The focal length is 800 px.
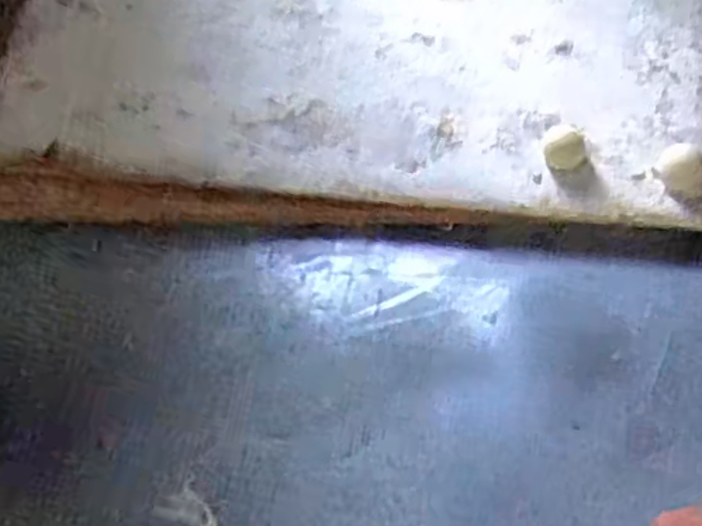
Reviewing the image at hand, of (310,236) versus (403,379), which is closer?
(403,379)

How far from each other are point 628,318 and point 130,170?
382mm

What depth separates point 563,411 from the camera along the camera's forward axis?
485 mm

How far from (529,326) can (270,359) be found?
174 mm

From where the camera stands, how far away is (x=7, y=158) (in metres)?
0.688

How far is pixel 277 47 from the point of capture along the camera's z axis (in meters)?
0.682

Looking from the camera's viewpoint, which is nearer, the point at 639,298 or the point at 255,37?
the point at 639,298

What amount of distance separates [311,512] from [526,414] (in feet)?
0.471

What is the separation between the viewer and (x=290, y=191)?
59.7 centimetres

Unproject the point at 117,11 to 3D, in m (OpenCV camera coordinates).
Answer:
(-0.208, -0.227, 0.776)

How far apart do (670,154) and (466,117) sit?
0.511ft

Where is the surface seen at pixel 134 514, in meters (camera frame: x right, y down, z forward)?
(-0.131, 0.154, 0.508)

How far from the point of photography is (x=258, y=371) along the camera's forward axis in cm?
54.5

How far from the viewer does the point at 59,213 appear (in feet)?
2.145

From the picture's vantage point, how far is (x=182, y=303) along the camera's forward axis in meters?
0.591

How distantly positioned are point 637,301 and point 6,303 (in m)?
0.455

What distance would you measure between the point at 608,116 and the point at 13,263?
0.461 metres

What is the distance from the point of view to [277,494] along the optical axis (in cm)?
49.2

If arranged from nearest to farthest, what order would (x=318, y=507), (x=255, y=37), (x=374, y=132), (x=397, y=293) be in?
1. (x=318, y=507)
2. (x=397, y=293)
3. (x=374, y=132)
4. (x=255, y=37)

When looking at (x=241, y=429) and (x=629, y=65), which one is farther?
(x=629, y=65)

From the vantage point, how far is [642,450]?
0.462 meters

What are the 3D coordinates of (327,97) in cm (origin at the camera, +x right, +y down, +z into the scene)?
(-1.7, -12.9, 64.2)

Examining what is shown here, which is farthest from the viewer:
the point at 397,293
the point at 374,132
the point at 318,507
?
the point at 374,132
